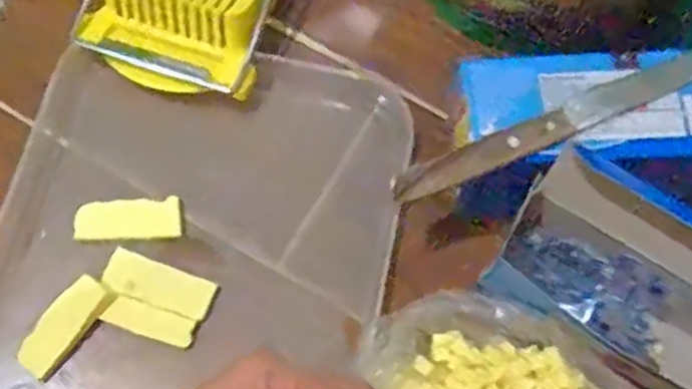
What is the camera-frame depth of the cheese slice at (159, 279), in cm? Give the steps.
Edge pixels: (106, 266), (210, 305)
True size across the line of sight ≈ 6.9 cm
Apparent size = sqrt((210 - 106)^2 + (305 - 266)^2) = 111 px
Focal length ≈ 770 px
Distance from the camera = focal length * true size / apparent size = 770 * 6.9 / 111 = 47.9 cm
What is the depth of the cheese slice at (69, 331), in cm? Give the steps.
Edge pixels: (98, 281), (26, 370)
True size across the line of sight ≈ 6.9 cm
Apparent size = sqrt((98 - 26)^2 + (370 - 281)^2) = 114 px
Distance from the camera = focal length * true size / apparent size = 770 * 6.9 / 114 = 46.6 cm
